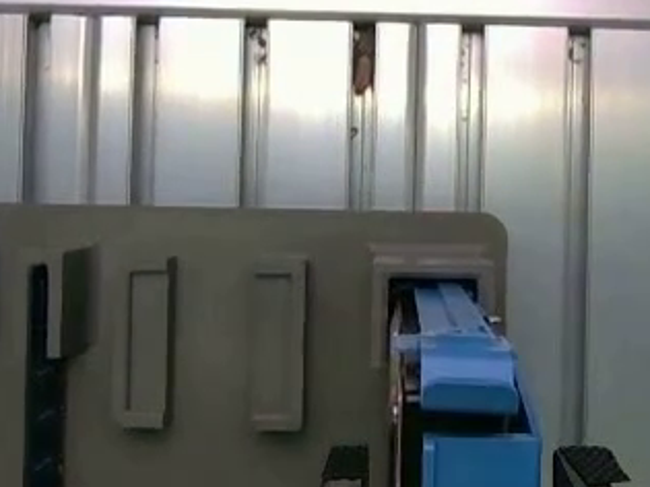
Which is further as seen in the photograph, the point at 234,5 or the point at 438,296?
the point at 234,5

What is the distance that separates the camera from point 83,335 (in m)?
0.297

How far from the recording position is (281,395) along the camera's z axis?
291 mm

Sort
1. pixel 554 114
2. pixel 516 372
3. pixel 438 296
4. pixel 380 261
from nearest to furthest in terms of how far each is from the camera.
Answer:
pixel 516 372
pixel 438 296
pixel 380 261
pixel 554 114

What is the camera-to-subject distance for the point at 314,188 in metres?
0.302

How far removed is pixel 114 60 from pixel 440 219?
133mm

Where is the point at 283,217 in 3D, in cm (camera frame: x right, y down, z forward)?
(-1.4, -1.0, 29.5)

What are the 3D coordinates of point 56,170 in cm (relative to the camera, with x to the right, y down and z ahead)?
(-9.8, -2.7, 31.0)

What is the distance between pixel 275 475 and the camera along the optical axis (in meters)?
0.301

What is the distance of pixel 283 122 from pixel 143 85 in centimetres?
5.5

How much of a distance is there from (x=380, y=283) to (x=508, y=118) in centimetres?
8.5

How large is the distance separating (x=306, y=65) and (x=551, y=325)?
0.132m

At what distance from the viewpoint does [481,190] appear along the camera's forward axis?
0.979 ft

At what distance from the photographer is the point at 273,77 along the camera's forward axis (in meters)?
0.301

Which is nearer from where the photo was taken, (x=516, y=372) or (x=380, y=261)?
(x=516, y=372)

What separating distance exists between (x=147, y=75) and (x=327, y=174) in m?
0.077

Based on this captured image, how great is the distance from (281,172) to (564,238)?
107mm

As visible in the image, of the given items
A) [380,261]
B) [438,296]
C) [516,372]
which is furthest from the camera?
[380,261]

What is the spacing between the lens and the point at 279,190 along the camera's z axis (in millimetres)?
303

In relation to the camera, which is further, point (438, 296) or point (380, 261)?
point (380, 261)

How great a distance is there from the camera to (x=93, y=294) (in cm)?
30.0

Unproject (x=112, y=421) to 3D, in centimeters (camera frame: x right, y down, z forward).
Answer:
(-7.4, 6.2, 30.5)

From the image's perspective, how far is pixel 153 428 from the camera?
0.962ft
